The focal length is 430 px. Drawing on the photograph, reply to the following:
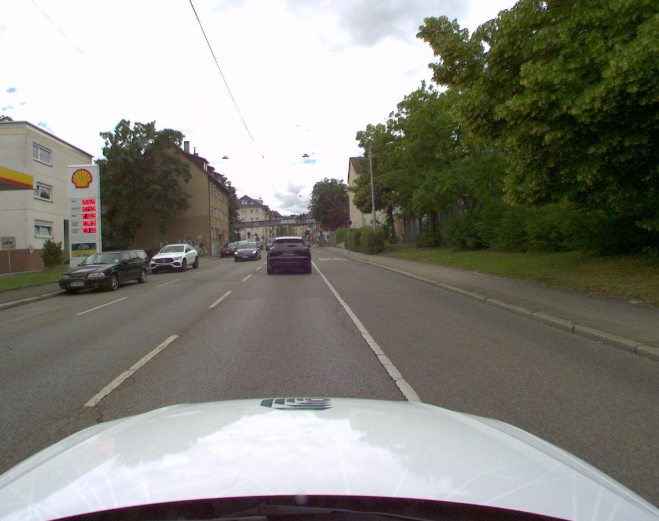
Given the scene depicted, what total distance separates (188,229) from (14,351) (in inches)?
1833

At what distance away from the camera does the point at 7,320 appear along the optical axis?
944 cm

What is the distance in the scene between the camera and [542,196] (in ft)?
43.1

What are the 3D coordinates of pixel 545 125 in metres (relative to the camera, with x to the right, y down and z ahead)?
(4.33, -2.73, 8.98)

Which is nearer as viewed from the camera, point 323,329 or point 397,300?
point 323,329

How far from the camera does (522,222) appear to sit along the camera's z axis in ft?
60.9

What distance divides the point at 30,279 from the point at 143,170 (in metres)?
32.2

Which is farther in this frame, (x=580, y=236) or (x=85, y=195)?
(x=85, y=195)

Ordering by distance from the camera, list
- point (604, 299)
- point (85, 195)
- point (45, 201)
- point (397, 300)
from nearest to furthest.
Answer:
1. point (604, 299)
2. point (397, 300)
3. point (85, 195)
4. point (45, 201)

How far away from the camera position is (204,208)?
5082cm

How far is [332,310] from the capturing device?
9.18 m

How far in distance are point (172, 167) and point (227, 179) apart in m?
28.0

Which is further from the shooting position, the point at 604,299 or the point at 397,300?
the point at 397,300

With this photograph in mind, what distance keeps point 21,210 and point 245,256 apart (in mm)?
15659

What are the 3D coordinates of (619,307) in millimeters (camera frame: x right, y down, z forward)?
(4948, 769, 7961)

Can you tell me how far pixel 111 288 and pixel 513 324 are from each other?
1291cm

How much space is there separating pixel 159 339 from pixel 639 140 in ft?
30.4

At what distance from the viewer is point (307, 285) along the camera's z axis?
45.6 ft

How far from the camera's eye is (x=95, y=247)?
2291 centimetres

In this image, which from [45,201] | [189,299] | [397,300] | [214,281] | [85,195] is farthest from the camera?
[45,201]

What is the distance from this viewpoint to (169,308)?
9.90m

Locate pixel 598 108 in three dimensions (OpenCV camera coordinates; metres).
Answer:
(4.85, -2.75, 8.16)

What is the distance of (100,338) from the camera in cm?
691
